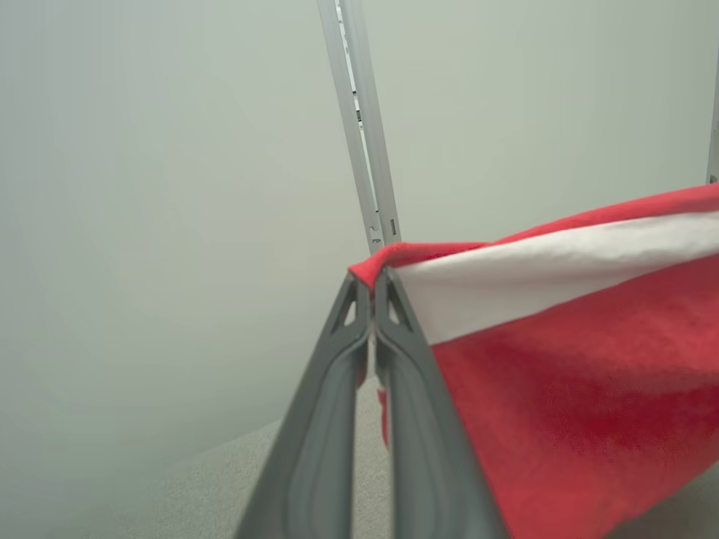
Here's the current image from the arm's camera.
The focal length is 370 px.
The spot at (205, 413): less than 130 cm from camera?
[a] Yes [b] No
a
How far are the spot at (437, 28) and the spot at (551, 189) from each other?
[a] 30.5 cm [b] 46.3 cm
b
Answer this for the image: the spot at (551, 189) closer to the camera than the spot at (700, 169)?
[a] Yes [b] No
a
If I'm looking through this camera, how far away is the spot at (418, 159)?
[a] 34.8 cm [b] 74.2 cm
b
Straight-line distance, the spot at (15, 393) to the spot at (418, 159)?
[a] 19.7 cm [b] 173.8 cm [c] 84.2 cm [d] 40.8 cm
c
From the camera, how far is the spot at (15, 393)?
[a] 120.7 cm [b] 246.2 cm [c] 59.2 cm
c
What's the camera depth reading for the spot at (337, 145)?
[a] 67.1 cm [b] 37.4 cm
a
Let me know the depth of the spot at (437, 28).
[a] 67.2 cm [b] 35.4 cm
a
